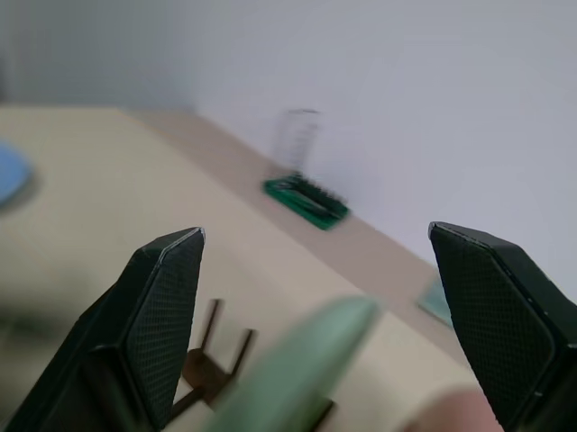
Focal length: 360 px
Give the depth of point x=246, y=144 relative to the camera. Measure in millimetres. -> 827
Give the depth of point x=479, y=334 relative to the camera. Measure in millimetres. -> 78
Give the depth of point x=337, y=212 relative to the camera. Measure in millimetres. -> 661
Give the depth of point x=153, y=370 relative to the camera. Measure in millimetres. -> 67
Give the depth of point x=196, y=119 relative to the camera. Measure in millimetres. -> 890
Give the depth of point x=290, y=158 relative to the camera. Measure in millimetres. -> 746
